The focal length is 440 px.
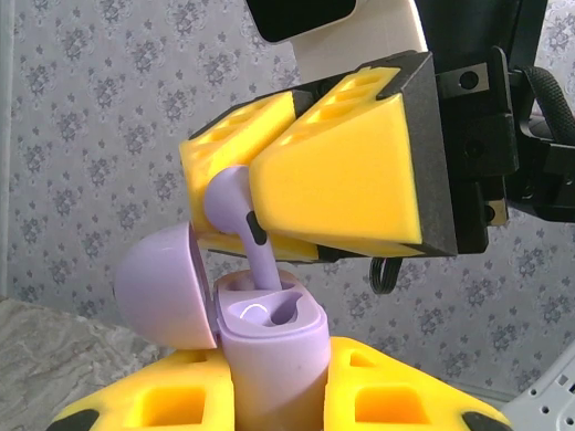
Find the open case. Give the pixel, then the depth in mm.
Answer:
[271,376], 74 mm

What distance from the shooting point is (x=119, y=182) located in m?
0.71

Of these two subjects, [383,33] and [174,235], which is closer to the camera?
[174,235]

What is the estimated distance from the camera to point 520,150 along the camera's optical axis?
0.23 meters

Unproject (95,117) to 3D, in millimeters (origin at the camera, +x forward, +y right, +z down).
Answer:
(685, -310, -158)

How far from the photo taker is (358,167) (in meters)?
0.10

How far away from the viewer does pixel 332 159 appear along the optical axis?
3.69 inches

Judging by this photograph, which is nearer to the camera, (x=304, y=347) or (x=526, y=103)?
(x=304, y=347)

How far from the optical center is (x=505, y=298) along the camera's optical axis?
0.69 metres

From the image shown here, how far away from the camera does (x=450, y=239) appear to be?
12.4 cm

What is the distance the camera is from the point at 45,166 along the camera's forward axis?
0.71 m

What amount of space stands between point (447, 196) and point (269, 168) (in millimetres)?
59

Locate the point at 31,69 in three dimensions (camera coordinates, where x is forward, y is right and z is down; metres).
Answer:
(0.674, -0.413, -0.237)

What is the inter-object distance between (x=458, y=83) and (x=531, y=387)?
35.4 cm

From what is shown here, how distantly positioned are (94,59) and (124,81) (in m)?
0.06

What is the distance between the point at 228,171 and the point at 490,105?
0.321ft

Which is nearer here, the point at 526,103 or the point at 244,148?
the point at 244,148

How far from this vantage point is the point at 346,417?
6.3 cm
